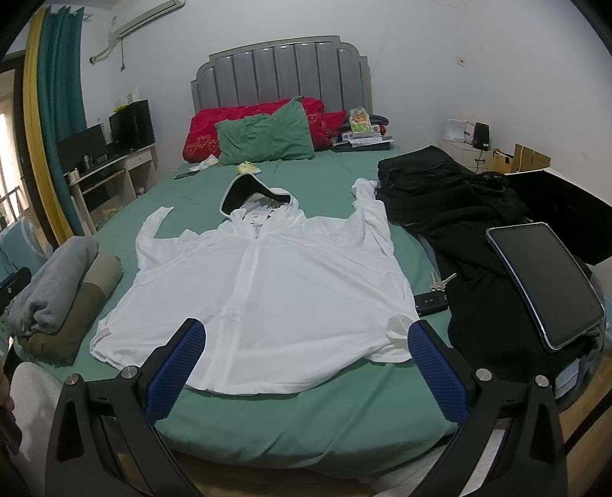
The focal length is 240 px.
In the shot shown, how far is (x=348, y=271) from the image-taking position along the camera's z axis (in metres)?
0.40

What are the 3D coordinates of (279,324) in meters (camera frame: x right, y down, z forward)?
(-0.038, 0.106, 0.325)

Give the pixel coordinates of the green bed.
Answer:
[301,425]

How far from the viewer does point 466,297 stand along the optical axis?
11.69 inches

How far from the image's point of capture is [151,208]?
87.1 cm

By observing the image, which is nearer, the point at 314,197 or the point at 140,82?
the point at 314,197

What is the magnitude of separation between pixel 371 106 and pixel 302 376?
1.93 metres

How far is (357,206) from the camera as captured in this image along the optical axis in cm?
59.2

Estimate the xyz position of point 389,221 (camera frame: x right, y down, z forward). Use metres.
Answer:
(0.202, -0.067, 0.564)

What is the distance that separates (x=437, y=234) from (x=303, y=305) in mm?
303

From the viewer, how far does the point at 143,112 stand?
142.7 cm

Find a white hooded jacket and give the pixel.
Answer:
[269, 292]

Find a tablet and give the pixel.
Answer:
(543, 280)

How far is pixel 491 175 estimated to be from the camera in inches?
15.84

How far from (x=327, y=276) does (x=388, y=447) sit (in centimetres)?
27.9

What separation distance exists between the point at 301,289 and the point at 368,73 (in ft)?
6.04

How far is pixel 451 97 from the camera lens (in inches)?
59.07

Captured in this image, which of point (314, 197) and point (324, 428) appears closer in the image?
point (324, 428)

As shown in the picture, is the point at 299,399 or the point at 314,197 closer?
the point at 299,399

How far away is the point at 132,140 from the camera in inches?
57.65
